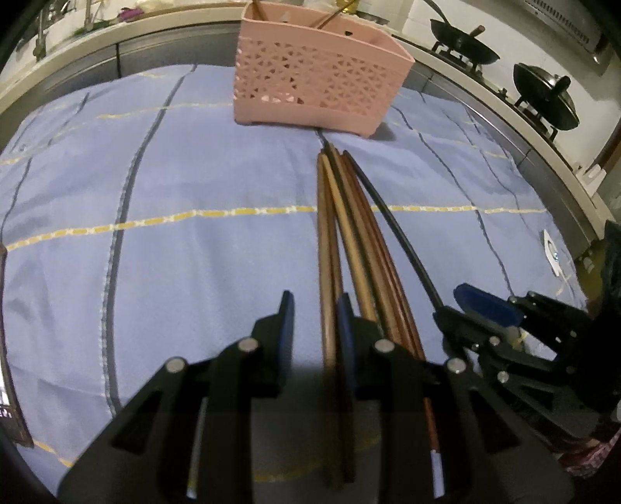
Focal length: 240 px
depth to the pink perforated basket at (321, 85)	17.9 cm
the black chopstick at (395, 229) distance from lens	17.7 cm
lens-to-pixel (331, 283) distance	13.5 cm
